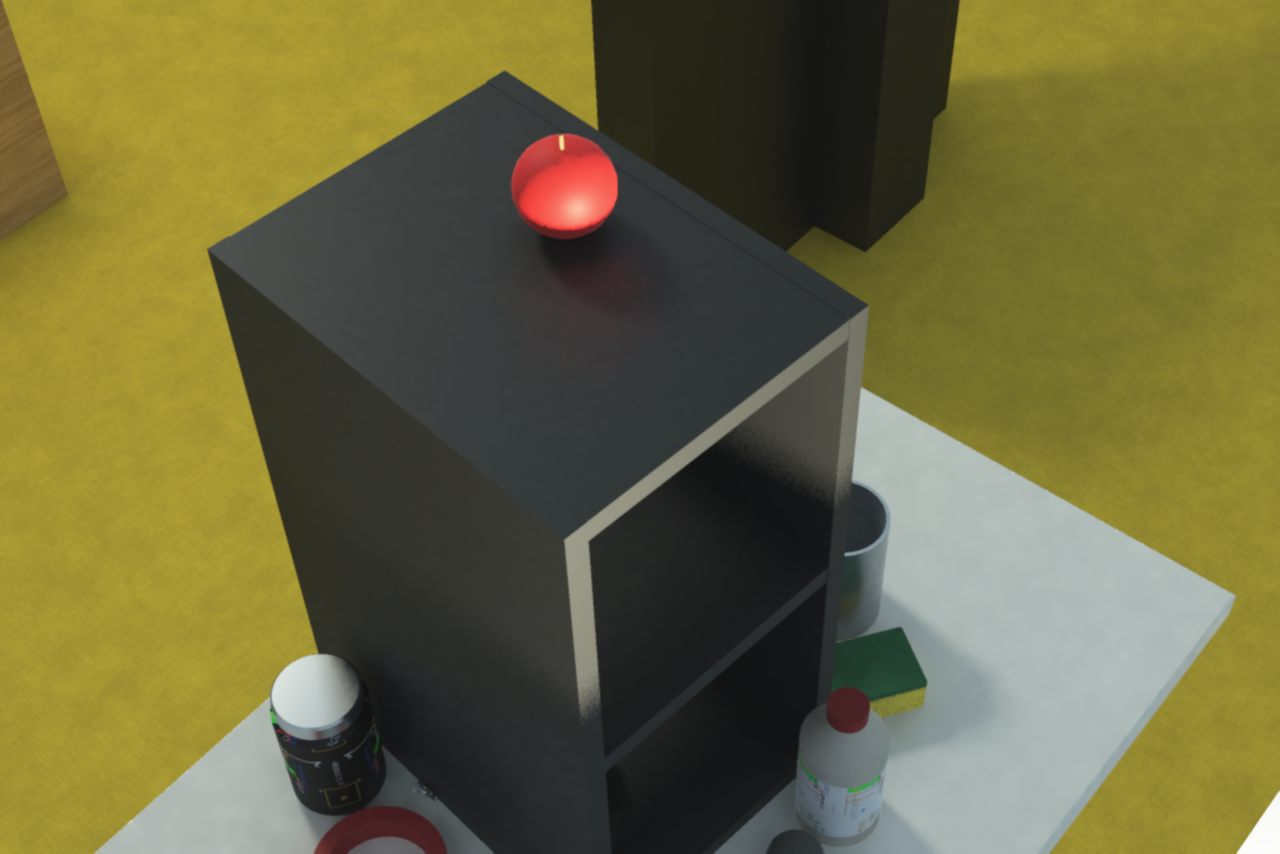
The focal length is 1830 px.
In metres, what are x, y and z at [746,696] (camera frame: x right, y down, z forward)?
(0.083, 0.210, 1.420)

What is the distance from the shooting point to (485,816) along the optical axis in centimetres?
132.0

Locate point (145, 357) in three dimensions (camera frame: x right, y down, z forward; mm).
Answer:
(-719, -101, 2656)

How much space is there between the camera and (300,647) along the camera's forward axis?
7.578 ft

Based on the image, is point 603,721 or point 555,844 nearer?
point 603,721

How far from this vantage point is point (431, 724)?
129.3 cm

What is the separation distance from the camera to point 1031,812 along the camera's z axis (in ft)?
4.489

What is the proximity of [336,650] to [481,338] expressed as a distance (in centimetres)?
41.9

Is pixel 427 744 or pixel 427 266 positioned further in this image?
pixel 427 744

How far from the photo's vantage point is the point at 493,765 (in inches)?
48.78

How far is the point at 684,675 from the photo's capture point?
1.160 m

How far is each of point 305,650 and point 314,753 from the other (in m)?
1.018

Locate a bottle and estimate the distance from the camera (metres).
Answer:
(841, 769), 1.278 metres

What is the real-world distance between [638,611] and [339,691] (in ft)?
0.833

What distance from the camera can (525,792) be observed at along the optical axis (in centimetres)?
122.0

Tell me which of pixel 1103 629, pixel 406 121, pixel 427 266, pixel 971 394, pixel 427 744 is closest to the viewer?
pixel 427 266

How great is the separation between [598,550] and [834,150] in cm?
155.0

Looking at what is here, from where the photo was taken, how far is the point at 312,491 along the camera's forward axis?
3.935 feet
